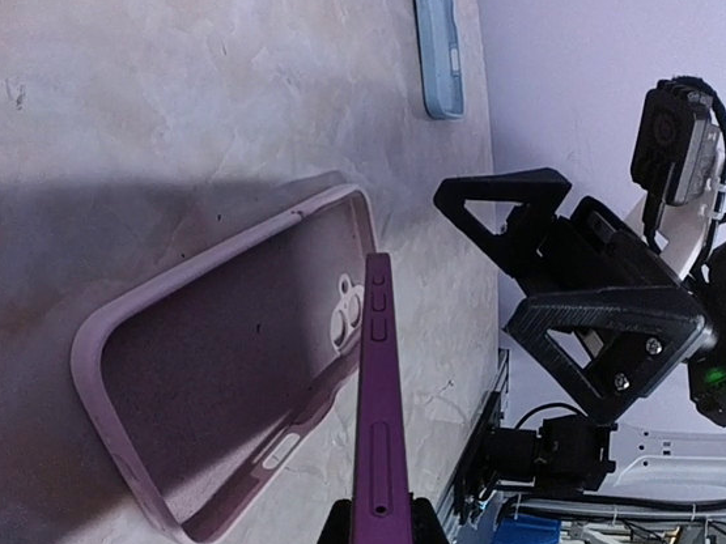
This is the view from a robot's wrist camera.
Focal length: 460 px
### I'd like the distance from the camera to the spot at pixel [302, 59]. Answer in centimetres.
It's 17.7 cm away.

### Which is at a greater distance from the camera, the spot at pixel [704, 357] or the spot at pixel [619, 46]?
I think the spot at pixel [619, 46].

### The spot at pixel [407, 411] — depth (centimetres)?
29.2 cm from the camera.

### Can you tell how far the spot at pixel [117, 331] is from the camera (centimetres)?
I'd say 10.2 cm.

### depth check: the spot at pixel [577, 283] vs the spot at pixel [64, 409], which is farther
The farther one is the spot at pixel [577, 283].

